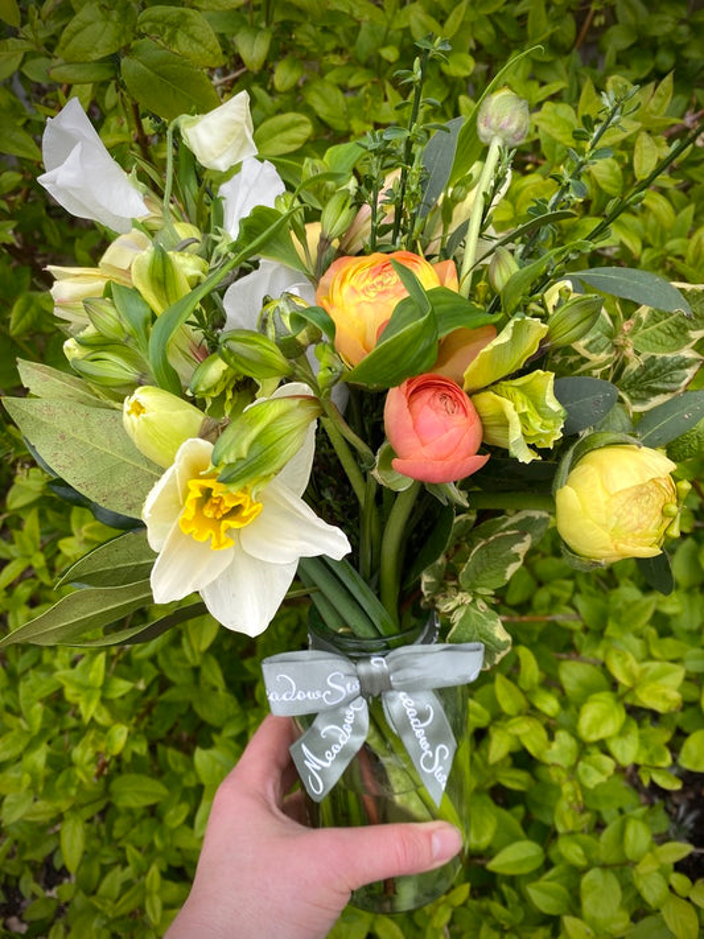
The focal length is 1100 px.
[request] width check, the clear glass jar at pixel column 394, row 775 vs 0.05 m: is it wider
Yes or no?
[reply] Yes.
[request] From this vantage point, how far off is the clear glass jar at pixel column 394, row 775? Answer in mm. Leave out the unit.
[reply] 565
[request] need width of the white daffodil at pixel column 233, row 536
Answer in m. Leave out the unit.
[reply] 0.094
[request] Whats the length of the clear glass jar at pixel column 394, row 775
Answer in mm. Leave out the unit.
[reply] 142
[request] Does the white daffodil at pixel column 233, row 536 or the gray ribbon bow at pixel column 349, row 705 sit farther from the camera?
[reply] gray ribbon bow
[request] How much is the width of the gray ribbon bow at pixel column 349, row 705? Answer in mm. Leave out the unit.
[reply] 99
